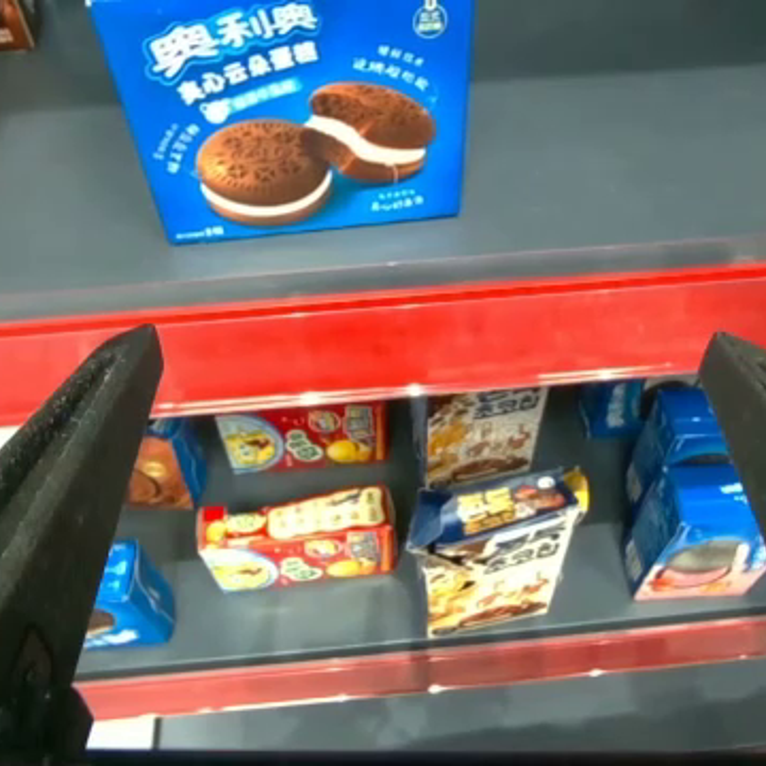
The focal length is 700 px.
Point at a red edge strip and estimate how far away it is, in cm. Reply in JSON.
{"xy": [379, 343], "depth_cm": 25.1}
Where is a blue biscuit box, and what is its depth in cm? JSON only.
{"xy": [294, 96], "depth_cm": 22.3}
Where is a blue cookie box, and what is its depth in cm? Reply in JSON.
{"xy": [681, 433], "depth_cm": 53.0}
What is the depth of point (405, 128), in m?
0.235
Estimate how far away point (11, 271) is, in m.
0.253
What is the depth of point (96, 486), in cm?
9.7
